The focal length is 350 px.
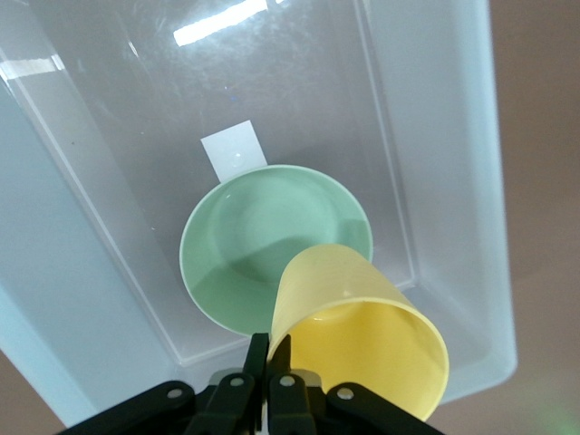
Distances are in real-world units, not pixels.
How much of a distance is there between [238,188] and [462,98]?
14.7cm

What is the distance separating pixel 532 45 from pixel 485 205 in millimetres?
148

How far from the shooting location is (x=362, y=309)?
0.22m

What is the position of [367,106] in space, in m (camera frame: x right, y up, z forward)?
(0.051, 0.078, 0.238)

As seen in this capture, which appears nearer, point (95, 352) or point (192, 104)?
point (95, 352)

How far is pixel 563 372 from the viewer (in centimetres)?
36.4

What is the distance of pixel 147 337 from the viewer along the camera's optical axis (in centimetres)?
26.4

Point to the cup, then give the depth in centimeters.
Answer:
(362, 335), 20.8 centimeters

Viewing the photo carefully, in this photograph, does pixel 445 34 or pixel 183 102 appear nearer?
pixel 445 34

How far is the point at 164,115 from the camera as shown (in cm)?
22.4

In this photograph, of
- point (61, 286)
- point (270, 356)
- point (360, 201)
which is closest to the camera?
point (270, 356)

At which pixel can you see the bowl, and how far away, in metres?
(254, 246), 0.264 metres

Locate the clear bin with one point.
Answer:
[435,137]

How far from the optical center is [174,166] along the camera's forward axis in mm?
236

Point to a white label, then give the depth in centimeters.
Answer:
[234, 150], 23.7 centimeters

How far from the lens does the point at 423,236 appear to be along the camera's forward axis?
261mm

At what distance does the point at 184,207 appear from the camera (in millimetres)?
247

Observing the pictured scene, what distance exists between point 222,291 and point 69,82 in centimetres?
16.3

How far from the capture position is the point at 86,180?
231 millimetres

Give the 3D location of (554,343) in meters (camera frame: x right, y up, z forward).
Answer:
(0.260, -0.121, 0.347)
